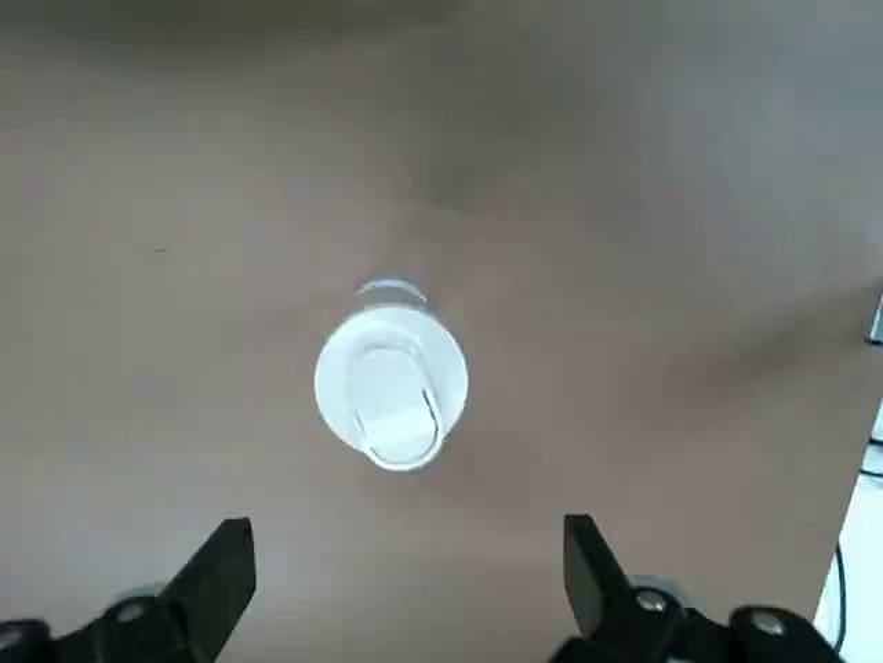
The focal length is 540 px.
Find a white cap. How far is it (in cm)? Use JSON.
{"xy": [391, 369], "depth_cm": 17.1}
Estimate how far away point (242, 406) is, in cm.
42.4
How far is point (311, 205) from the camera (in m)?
0.403
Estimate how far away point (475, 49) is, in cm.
39.6
